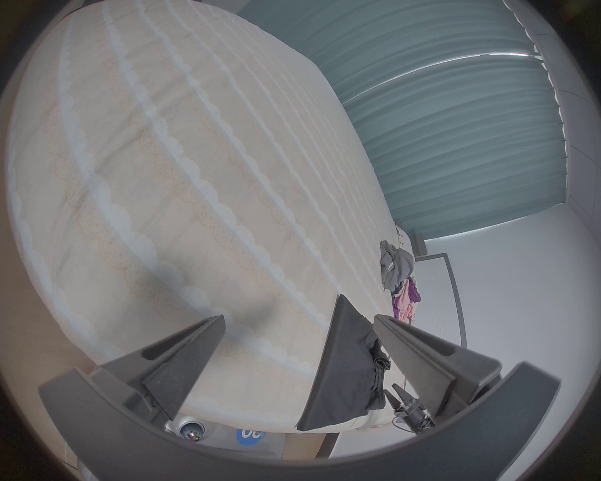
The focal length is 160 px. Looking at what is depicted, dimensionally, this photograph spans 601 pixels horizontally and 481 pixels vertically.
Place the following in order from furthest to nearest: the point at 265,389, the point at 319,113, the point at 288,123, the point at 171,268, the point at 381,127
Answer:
the point at 381,127 → the point at 319,113 → the point at 288,123 → the point at 265,389 → the point at 171,268

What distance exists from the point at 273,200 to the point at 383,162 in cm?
158.1

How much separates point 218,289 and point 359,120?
1653mm

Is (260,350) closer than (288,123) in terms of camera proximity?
Yes

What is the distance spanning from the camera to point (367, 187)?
70.8cm

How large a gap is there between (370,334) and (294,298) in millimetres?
276

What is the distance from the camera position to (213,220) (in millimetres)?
140

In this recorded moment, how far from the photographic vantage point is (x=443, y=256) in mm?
1298

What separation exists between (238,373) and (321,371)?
139 millimetres

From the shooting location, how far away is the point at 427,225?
155.1 cm

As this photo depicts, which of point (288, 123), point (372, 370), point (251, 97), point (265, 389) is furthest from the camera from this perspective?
point (372, 370)

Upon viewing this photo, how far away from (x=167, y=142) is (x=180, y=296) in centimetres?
13.8

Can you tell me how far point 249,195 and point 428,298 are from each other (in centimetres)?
156.8

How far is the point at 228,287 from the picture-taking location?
0.454ft

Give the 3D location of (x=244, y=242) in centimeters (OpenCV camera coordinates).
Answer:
(-5.7, 0.2, 16.2)

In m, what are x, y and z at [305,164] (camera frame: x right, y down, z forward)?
(0.010, -0.146, 0.293)

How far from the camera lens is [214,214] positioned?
0.142 metres

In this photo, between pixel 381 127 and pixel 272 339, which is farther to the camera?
pixel 381 127

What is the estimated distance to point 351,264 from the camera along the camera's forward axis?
36.2 cm

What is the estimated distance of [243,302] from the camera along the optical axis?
147 millimetres

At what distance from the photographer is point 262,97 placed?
23.0 cm

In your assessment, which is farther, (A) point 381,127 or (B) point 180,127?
(A) point 381,127

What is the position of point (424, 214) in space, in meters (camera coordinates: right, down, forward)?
(1.361, -0.285, 1.497)
